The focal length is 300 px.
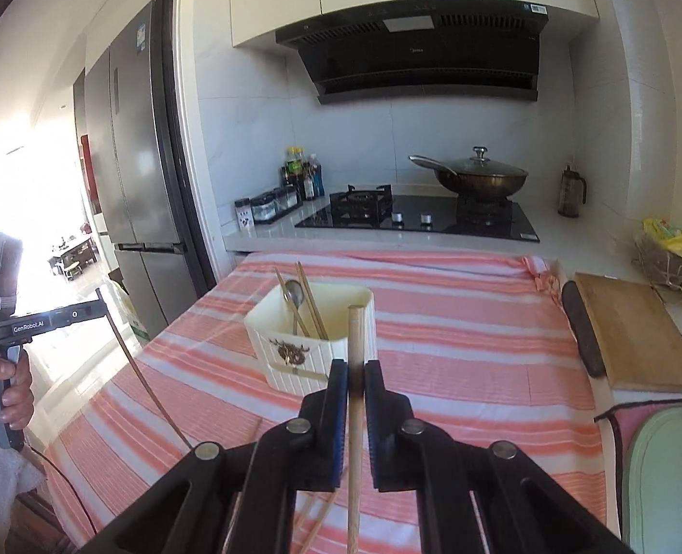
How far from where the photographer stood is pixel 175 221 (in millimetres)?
969

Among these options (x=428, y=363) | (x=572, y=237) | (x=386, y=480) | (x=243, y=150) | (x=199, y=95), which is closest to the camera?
(x=386, y=480)

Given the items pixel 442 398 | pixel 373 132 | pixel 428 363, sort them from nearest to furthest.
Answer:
pixel 442 398
pixel 428 363
pixel 373 132

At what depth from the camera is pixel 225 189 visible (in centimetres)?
96.2

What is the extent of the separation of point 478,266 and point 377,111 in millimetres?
846

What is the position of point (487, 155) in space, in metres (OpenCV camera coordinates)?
(0.583, -0.499, 1.022)

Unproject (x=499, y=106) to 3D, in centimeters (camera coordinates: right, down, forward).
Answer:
(61.4, -68.2, 90.5)

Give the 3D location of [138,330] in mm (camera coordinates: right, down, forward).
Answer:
(-1507, 378, 1801)

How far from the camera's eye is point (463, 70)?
2.613 ft

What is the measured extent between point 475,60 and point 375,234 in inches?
28.92

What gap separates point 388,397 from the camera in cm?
9.3

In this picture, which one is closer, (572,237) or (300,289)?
(300,289)

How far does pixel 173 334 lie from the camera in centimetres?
59.1

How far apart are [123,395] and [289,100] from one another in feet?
4.391

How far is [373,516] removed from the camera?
24.2 centimetres

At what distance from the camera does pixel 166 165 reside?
86.0cm

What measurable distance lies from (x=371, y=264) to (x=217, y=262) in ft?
1.834

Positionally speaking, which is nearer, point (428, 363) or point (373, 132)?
point (428, 363)

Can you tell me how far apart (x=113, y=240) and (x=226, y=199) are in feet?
3.146

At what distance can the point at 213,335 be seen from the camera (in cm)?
57.2

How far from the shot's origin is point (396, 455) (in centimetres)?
6.8

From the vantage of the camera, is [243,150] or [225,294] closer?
[225,294]

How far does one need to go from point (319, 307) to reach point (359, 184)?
97.7 centimetres
